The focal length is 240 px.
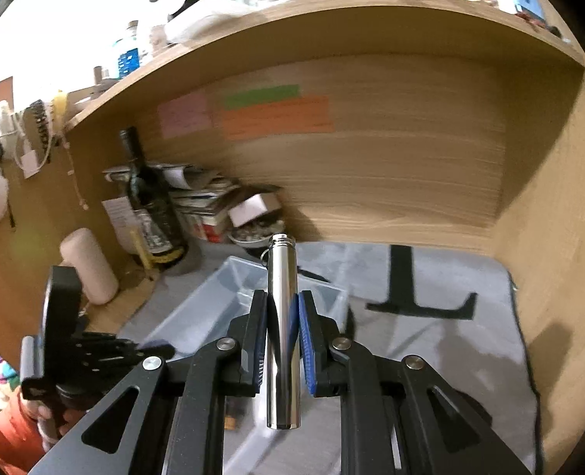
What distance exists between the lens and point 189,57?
0.17 metres

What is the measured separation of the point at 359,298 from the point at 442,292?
0.13 m

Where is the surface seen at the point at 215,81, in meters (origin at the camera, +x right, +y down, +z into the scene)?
(-0.143, -0.298, 0.366)

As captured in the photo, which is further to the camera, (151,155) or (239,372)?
(151,155)

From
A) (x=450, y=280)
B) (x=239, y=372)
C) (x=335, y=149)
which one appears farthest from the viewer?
(x=335, y=149)

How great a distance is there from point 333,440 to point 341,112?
435 mm

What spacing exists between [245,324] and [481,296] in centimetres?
35.3

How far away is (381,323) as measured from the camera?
278 millimetres

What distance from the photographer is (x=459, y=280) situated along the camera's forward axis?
11.78 inches

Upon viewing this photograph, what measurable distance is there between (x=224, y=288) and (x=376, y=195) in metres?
0.30

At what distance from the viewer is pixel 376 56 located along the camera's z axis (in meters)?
0.27

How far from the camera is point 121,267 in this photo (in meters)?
0.46

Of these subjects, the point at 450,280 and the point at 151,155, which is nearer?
the point at 450,280

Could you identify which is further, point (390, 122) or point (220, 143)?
point (220, 143)

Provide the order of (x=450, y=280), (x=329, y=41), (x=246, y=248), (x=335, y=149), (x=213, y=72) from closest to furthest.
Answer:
(x=329, y=41), (x=213, y=72), (x=450, y=280), (x=335, y=149), (x=246, y=248)

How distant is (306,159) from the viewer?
1.339ft

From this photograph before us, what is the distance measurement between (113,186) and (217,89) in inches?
12.43

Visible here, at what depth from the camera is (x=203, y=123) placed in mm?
422

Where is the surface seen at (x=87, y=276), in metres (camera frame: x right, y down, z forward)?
(-0.386, 0.074, 0.323)

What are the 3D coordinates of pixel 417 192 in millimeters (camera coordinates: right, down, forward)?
(220, -78, 371)

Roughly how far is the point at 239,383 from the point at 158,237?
36.2cm

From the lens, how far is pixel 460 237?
1.232 ft

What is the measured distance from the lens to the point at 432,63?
242 millimetres
